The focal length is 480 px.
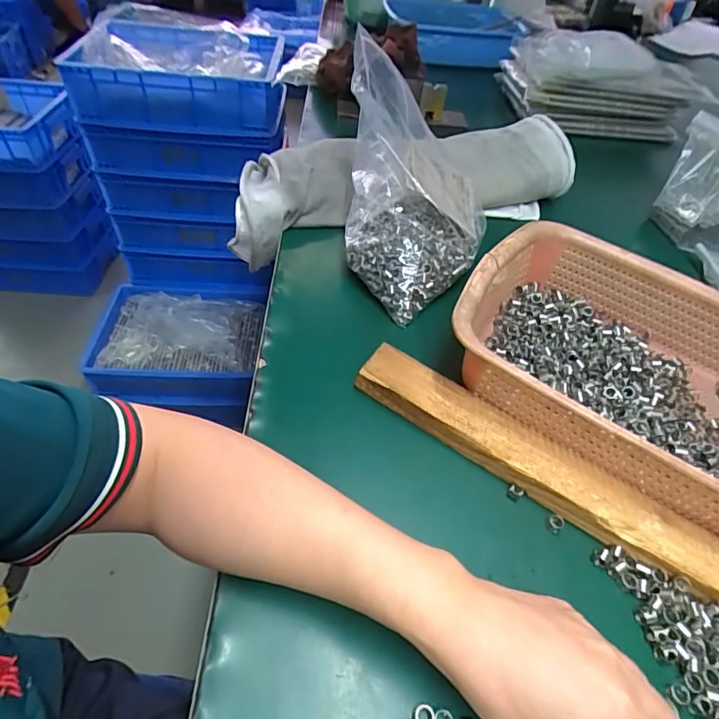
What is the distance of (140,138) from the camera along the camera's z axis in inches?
38.96

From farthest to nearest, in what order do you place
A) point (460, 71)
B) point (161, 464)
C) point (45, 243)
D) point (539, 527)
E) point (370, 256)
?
point (45, 243)
point (460, 71)
point (370, 256)
point (539, 527)
point (161, 464)

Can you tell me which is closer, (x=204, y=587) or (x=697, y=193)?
(x=697, y=193)

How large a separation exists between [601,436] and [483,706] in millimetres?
183

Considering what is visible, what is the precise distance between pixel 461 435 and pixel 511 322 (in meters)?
0.14

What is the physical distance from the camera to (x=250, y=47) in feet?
3.69

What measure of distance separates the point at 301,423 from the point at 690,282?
35.9 cm

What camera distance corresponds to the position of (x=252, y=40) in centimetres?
113.1

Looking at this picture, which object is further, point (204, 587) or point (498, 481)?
point (204, 587)

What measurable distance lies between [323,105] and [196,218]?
45.8cm

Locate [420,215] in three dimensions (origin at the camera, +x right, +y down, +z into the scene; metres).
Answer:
(0.065, -0.155, 0.513)

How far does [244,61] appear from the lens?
1.01 metres

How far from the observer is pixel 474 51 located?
958 millimetres

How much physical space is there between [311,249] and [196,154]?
2.099ft

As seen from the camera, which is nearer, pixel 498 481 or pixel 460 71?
pixel 498 481

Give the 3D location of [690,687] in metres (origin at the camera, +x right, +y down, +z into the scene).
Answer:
(0.190, 0.188, 0.274)

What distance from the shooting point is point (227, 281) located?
4.157 feet

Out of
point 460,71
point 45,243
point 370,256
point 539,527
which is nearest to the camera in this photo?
point 539,527

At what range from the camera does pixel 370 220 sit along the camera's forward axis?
0.50 metres

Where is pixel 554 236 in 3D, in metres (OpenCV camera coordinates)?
(0.185, -0.117, 0.450)

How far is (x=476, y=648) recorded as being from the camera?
0.726 feet

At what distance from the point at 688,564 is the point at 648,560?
22mm

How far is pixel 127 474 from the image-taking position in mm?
261
